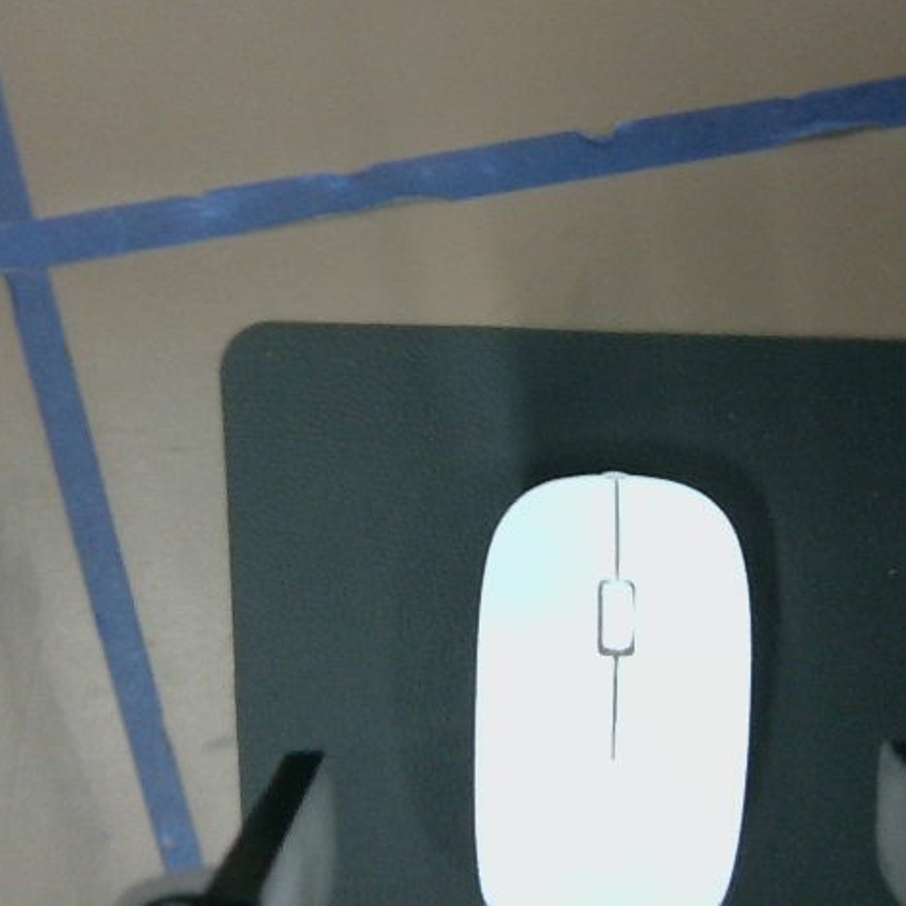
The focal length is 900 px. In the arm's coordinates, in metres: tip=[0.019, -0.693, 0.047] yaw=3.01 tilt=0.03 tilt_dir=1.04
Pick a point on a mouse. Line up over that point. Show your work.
Mouse: pixel (614, 672)
Where the gripper would land: (590, 687)
Error right in the picture ≈ 0.006 m
Error up in the picture ≈ 0.004 m
Picture right, in the arm's axes = (cos(yaw), sin(yaw)) = (cos(3.01), sin(3.01)) = (-0.991, 0.131)
Picture up, in the arm's axes = (-sin(yaw), cos(yaw)) = (-0.131, -0.991)
Move = error right × picture right + error up × picture up = 0.006 × (-0.991, 0.131) + 0.004 × (-0.131, -0.991) = (-0.006, -0.003) m
Target = tip + move = (0.019, -0.693) + (-0.006, -0.003) = (0.013, -0.696) m
Distance to move = √((-0.006)² + (-0.003)²) = 0.007 m
Lined up before moving (within 0.02 m)? 0.007 < 0.02, so yes
